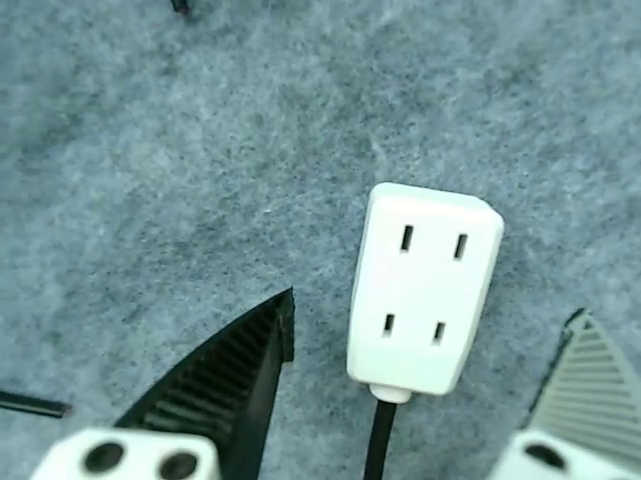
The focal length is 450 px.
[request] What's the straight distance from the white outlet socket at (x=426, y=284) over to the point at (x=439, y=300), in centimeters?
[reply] 0.5cm
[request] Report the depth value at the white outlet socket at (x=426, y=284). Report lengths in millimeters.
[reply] 105mm
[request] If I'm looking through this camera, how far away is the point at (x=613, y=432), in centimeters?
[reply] 7.7cm
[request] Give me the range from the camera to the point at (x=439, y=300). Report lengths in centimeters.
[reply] 10.6cm
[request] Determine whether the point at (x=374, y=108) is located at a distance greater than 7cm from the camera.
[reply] Yep
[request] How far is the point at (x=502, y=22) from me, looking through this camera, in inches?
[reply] 4.1in
